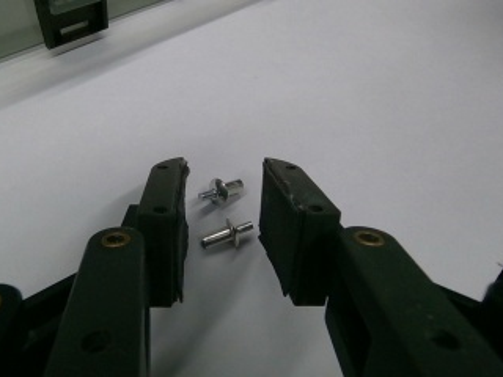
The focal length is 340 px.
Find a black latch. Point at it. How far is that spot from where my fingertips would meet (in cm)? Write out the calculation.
Where the fingertips would meet: at (217, 173), depth ≈ 10.8 cm
Black latch: at (71, 22), depth ≈ 13.2 cm
Forward = object depth - fingertip depth = 13.2 - 10.8 = 2.4 cm
Right of the fingertips ≈ -5.6 cm
Down from the fingertips ≈ -6.0 cm
Straight-line distance = √(forward² + right² + down²) = √(2.4² + (-5.6)² + (-6.0)²) = 8.6 cm
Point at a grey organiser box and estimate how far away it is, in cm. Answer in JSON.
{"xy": [11, 35], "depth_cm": 12.8}
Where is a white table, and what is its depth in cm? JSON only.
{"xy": [381, 102], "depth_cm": 15.8}
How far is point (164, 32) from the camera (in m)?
0.157
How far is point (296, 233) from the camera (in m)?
0.077
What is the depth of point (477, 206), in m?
0.138
